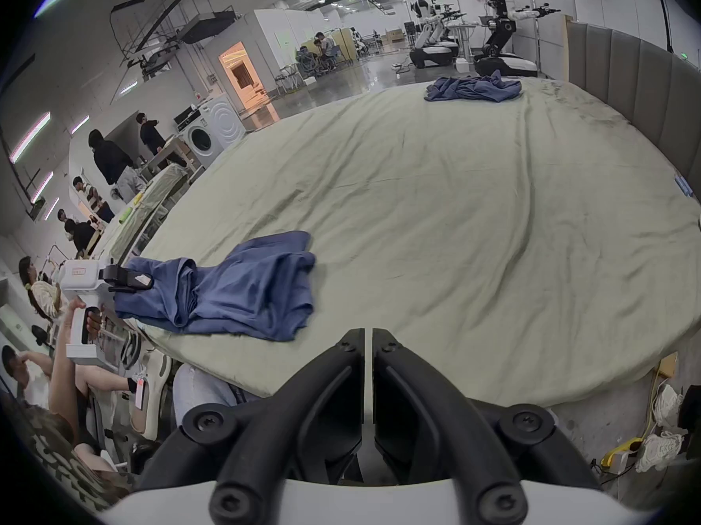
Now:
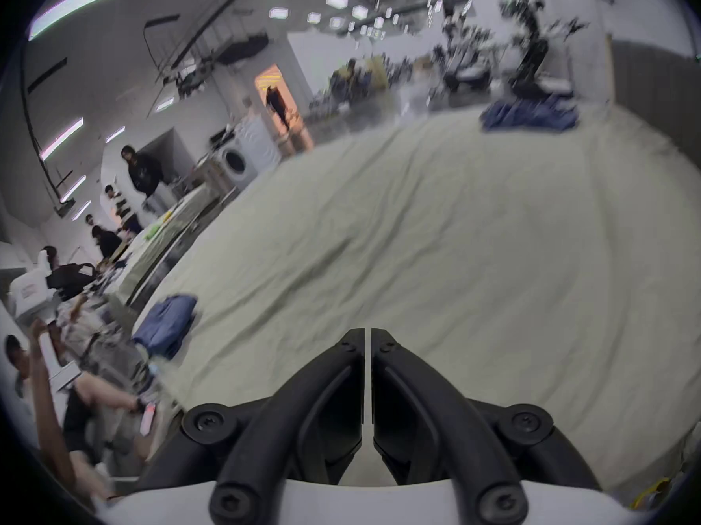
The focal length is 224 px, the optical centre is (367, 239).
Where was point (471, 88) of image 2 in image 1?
[437, 64]
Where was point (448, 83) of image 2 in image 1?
[413, 58]
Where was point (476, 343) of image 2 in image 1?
[384, 255]
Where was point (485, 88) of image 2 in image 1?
[451, 64]
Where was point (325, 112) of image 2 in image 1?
[291, 86]
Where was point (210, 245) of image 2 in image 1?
[182, 215]
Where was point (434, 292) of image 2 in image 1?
[356, 222]
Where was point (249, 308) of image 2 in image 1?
[217, 254]
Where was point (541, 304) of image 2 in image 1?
[441, 227]
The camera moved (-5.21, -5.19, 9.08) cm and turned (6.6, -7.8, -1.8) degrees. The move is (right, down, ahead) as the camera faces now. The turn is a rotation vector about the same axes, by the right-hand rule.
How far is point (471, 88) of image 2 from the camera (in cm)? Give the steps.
Same point in image 1: (437, 64)
Lens distortion: too large to triangulate
Estimated depth ≈ 292.6 cm
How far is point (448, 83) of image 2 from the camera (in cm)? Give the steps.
Same point in image 1: (413, 58)
Lens distortion: too large to triangulate
Estimated depth ≈ 305.1 cm
